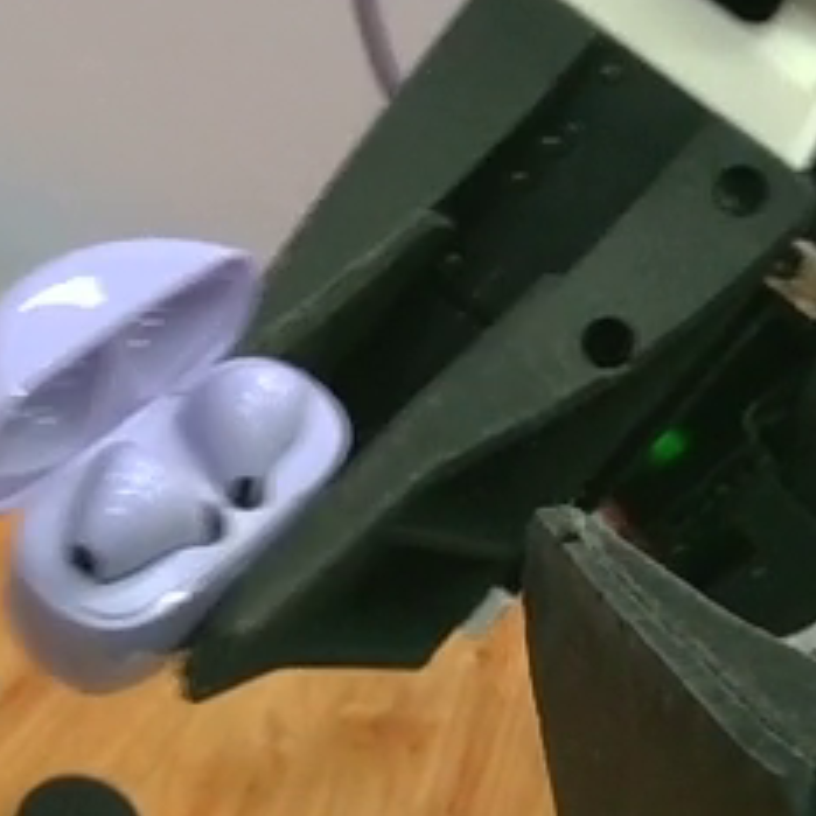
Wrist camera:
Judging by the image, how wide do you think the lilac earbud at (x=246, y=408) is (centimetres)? 1.3 cm.
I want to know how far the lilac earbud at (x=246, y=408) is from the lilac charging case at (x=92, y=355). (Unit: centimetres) 2.0 cm.
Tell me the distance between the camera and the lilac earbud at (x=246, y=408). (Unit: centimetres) 16.2 cm.
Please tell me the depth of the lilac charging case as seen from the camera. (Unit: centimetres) 15.5 cm.
